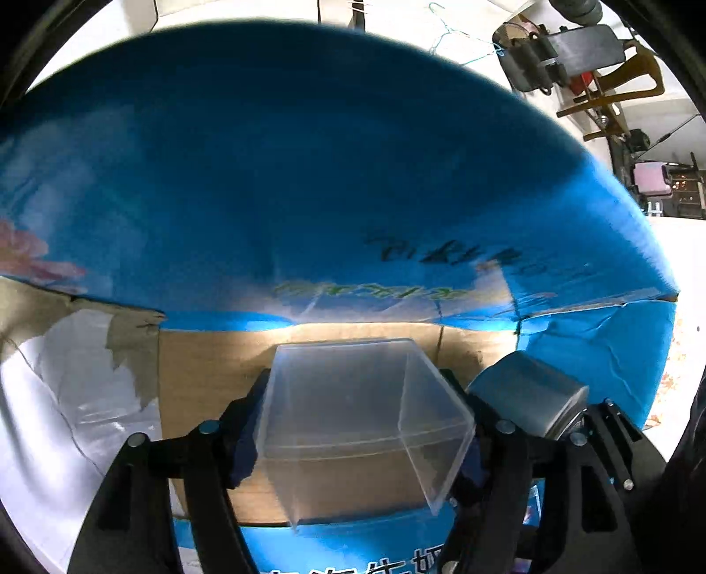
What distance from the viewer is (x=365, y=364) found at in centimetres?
13.3

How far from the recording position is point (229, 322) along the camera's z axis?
131 millimetres

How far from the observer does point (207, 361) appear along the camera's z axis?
0.449 ft

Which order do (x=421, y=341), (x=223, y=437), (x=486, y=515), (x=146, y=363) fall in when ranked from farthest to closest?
(x=421, y=341) → (x=146, y=363) → (x=223, y=437) → (x=486, y=515)

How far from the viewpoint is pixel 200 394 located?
0.455 ft

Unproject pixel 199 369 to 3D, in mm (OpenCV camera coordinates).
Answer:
(-91, 40, 136)

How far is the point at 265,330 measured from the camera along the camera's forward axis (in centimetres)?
14.2

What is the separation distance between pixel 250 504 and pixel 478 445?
189 millimetres

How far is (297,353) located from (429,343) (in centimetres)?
8.6

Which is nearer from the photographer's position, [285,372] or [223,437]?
[223,437]

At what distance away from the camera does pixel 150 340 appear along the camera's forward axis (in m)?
0.119

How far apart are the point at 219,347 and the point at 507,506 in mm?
149

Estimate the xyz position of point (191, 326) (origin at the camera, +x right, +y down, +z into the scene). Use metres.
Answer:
(-0.088, 0.014, 0.127)

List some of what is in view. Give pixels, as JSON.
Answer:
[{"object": "clear plastic box", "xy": [353, 405]}, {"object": "round silver tin", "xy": [527, 397]}]

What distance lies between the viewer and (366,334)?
0.159m

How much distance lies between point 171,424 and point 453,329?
0.659 ft

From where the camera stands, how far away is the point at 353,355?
0.457ft

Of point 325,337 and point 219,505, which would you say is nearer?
point 219,505
